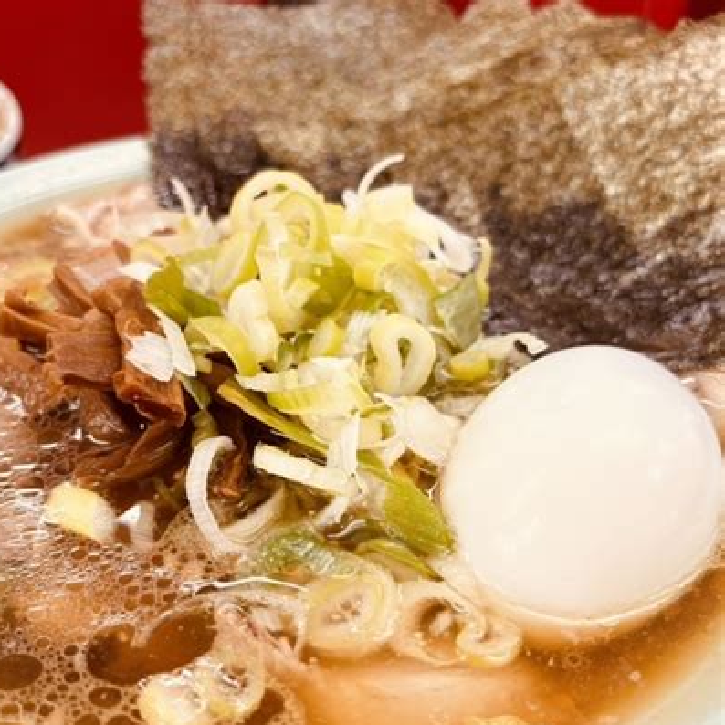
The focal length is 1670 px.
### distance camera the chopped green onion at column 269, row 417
0.284 meters from the camera.

